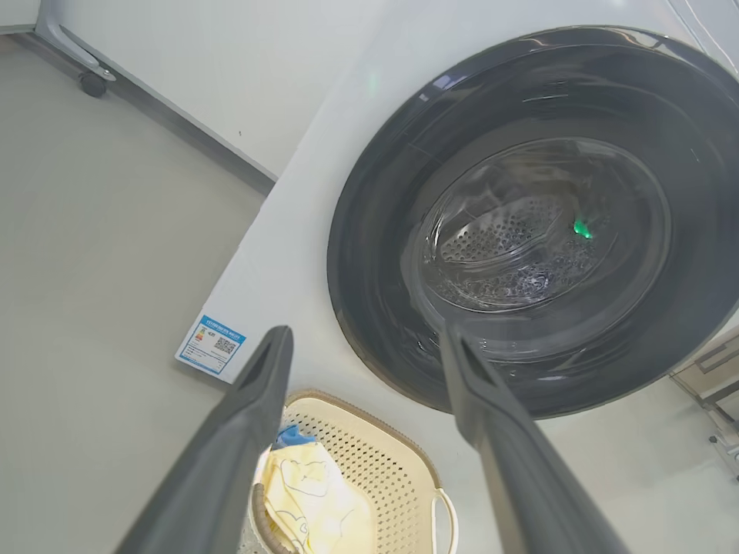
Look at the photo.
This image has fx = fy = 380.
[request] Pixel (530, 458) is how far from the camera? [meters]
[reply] Pixel (530, 458) is at a depth of 0.07 m.
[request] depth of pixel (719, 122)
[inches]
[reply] The z-distance from the camera to pixel (719, 122) is 13 in.
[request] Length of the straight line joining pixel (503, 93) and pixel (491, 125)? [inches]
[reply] The estimated distance from pixel (491, 125) to pixel (503, 93) is 1 in.
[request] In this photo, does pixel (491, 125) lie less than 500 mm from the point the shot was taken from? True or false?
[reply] True.
